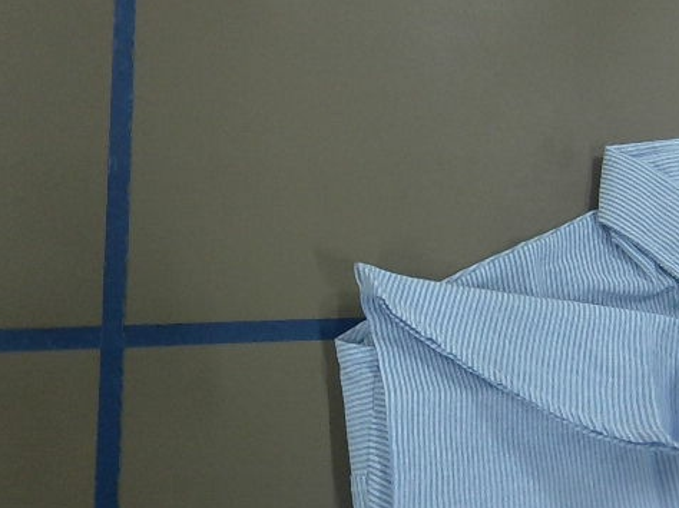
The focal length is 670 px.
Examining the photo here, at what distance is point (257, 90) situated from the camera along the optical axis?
1.079 ft

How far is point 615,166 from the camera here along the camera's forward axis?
0.34 m

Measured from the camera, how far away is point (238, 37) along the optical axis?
335 millimetres

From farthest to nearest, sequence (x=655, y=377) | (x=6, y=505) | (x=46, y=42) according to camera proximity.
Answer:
1. (x=46, y=42)
2. (x=655, y=377)
3. (x=6, y=505)

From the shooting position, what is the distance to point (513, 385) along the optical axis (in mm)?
279

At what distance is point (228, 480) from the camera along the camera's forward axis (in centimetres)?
28.0

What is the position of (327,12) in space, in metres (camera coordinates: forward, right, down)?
(0.346, -0.006, -0.125)

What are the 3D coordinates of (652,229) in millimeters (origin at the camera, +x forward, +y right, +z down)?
(327, 156, -12)

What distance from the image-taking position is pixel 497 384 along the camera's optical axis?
0.28m

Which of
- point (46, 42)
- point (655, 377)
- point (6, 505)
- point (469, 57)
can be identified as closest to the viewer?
point (6, 505)

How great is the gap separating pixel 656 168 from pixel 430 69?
13.1 cm

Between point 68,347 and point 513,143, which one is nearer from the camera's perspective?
point 68,347

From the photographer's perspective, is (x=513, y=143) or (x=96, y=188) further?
(x=513, y=143)

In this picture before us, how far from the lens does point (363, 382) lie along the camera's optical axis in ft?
0.94

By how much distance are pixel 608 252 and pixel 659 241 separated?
2.6 cm

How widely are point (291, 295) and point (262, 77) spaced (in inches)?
4.34

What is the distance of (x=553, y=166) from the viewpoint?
34.0 cm

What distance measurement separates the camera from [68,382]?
28.2cm

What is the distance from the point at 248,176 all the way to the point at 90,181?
70mm

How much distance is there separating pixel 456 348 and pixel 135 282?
143mm

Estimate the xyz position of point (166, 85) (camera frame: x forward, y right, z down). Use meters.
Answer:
(0.324, -0.082, -0.081)

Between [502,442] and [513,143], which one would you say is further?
[513,143]

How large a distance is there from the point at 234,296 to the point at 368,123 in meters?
0.11
